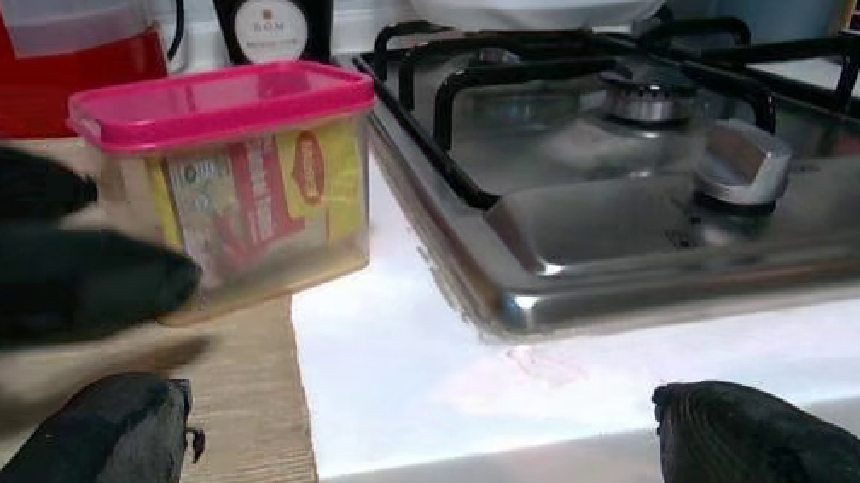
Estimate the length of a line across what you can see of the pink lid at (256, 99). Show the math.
Actual size ≈ 9.4 cm
Edge pixels: (73, 127), (371, 83)
Apparent size = √((371 − 73)² + (127 − 83)²) = 301 px
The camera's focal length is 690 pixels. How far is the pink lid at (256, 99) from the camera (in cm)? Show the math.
Depth = focal length × actual size / apparent size = 690 × 9.4 / 301 = 21.5 cm
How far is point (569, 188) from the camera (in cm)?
26.6
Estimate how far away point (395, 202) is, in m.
0.311
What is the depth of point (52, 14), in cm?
42.3
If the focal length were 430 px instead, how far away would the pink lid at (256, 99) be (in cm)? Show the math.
Depth = focal length × actual size / apparent size = 430 × 9.4 / 301 = 13.4 cm
